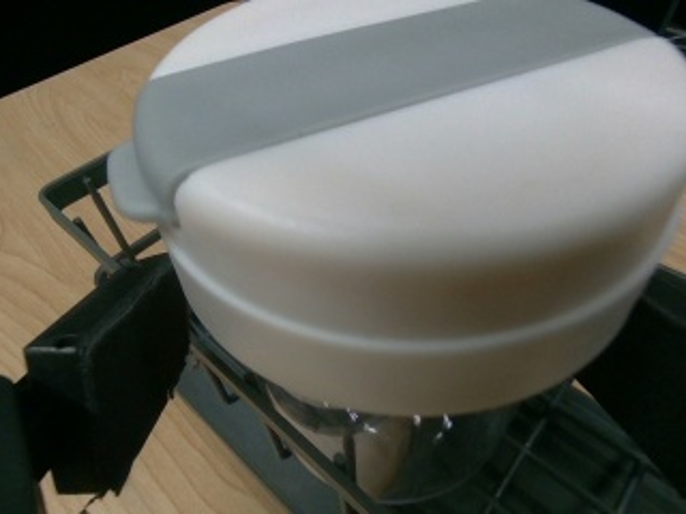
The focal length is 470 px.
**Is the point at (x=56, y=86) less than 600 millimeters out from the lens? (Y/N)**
Y

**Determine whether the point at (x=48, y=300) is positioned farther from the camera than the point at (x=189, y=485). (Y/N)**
Y

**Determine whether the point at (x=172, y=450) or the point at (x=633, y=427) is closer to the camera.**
The point at (x=633, y=427)

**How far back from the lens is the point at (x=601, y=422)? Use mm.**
157 millimeters

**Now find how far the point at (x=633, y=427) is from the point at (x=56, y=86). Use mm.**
495 millimeters

